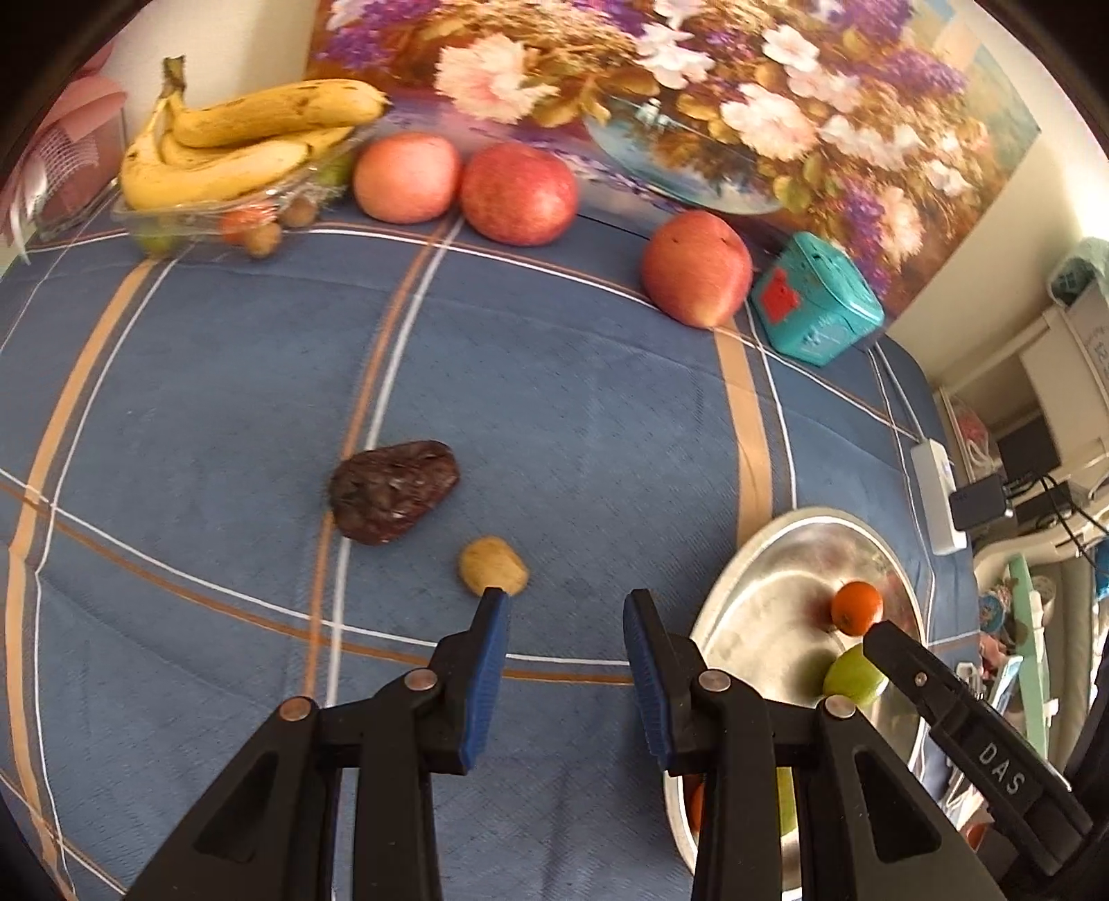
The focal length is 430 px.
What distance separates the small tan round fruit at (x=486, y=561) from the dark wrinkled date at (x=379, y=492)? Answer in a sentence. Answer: The vector from the small tan round fruit at (x=486, y=561) to the dark wrinkled date at (x=379, y=492) has a length of 1.9in.
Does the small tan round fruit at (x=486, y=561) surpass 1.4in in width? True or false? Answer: false
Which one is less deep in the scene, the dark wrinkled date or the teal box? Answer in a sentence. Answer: Looking at the dark wrinkled date and the teal box, the camera sits closer to the dark wrinkled date.
